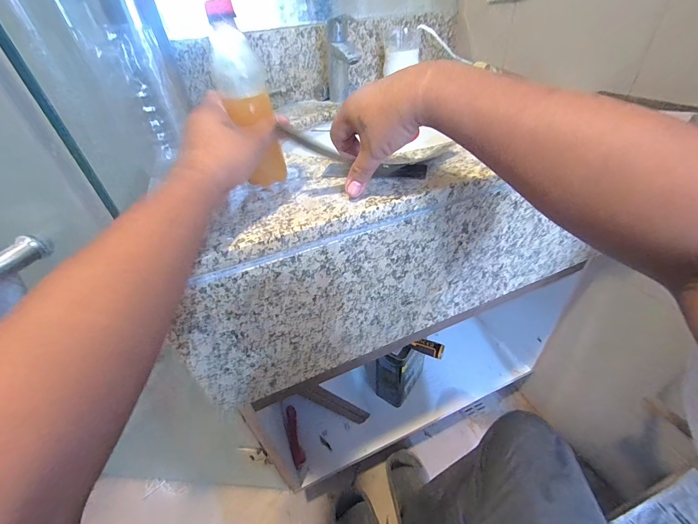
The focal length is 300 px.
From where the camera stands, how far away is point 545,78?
0.714 meters

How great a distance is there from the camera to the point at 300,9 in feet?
5.079

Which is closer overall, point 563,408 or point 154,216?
point 154,216

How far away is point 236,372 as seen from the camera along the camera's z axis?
392 millimetres

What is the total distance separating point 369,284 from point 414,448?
0.819m

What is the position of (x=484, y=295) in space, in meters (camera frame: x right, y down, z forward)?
(0.236, 0.059, 0.531)

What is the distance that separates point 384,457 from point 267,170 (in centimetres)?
94.3

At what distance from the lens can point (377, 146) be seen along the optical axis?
11.79 inches

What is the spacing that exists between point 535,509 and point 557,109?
0.546m

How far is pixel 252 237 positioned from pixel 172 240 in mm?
79

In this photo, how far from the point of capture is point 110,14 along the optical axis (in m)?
0.445

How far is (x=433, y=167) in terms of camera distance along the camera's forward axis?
397 millimetres

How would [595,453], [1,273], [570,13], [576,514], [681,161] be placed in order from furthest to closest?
[595,453] > [570,13] > [576,514] > [1,273] > [681,161]

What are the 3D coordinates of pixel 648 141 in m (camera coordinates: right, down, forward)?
(0.182, -0.073, 0.184)

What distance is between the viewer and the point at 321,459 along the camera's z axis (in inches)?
32.69

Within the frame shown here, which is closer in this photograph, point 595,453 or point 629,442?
point 629,442

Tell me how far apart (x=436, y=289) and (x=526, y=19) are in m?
0.680

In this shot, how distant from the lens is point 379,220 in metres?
0.345

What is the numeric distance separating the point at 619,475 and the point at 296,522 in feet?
2.805

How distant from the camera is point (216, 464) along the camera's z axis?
38.19 inches

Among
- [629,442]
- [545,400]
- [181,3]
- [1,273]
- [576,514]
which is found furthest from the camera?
[181,3]

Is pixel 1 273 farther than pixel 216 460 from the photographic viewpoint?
No

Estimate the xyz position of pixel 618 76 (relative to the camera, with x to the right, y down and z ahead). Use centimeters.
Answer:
(51.5, -35.5, 58.2)
